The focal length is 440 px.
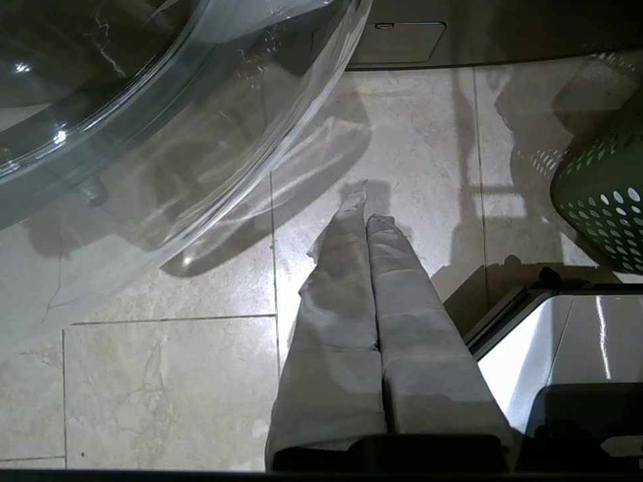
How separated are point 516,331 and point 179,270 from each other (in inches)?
18.98

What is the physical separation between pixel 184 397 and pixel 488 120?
638 millimetres

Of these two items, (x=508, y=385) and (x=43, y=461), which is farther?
(x=43, y=461)

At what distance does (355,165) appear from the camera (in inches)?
26.79

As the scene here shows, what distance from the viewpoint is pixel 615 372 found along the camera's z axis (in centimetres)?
41.8

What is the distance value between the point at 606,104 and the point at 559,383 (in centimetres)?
50.3

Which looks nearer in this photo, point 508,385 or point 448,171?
point 508,385

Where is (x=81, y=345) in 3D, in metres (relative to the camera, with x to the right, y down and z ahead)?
(-0.367, 0.160, 0.660)

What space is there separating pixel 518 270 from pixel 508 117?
0.243 meters

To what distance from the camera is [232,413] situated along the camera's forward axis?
655 millimetres

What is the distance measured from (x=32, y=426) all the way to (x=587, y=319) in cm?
76.4

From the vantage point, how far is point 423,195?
67.9 centimetres

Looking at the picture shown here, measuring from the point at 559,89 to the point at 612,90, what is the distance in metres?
0.086

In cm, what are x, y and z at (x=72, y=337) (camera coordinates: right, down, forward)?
(-38.1, 14.8, 66.2)

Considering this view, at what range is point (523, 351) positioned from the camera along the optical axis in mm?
417

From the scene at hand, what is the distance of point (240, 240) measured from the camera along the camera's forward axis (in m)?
0.672

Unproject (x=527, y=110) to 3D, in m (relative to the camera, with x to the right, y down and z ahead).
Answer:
(0.328, -0.207, 0.688)

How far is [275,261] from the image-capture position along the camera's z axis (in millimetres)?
670

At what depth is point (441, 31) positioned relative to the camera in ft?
1.894

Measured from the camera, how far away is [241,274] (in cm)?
66.9
